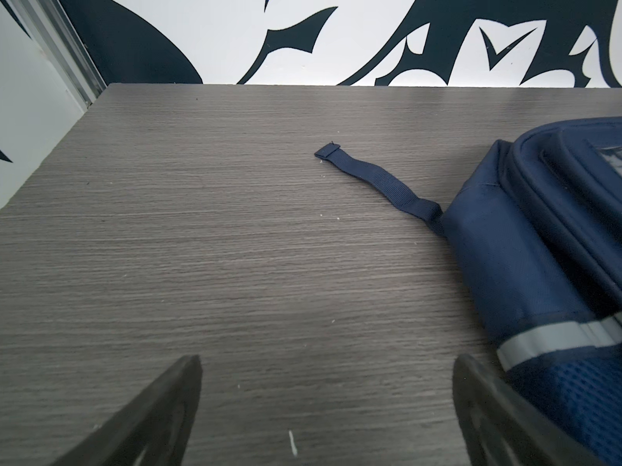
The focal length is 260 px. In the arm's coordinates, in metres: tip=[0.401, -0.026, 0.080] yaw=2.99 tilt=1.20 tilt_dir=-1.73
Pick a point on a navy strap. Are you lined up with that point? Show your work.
Navy strap: at (421, 207)
Where the gripper would land, going straight down: (315, 410)
Offset right in the picture ≈ 0.092 m
Offset up in the picture ≈ 0.139 m
Picture right, in the arm's axes = (cos(yaw), sin(yaw)) = (cos(2.99), sin(2.99)) = (-0.989, 0.151)
Picture up, in the arm's axes = (-sin(yaw), cos(yaw)) = (-0.151, -0.989)
Move = offset right × picture right + offset up × picture up = 0.092 × (-0.989, 0.151) + 0.139 × (-0.151, -0.989) = (-0.112, -0.124) m
Target = tip + move = (0.401, -0.026) + (-0.112, -0.124) = (0.289, -0.150) m
Distance to move = √((-0.112)² + (-0.124)²) = 0.167 m
Lined up (within 0.02 m)? 0.167 ≥ 0.02, so no
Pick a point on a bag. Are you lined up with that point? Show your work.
Bag: at (563, 227)
Where the gripper would land, going straight down: (315, 410)
Offset right in the picture ≈ 0.137 m
Offset up in the picture ≈ 0.069 m
Picture right, in the arm's axes = (cos(yaw), sin(yaw)) = (cos(2.99), sin(2.99)) = (-0.989, 0.151)
Picture up, in the arm's axes = (-sin(yaw), cos(yaw)) = (-0.151, -0.989)
Move = offset right × picture right + offset up × picture up = 0.137 × (-0.989, 0.151) + 0.069 × (-0.151, -0.989) = (-0.146, -0.048) m
Target = tip + move = (0.401, -0.026) + (-0.146, -0.048) = (0.255, -0.074) m
Distance to move = √((-0.146)² + (-0.048)²) = 0.154 m
Lined up (within 0.02 m)? 0.154 ≥ 0.02, so no
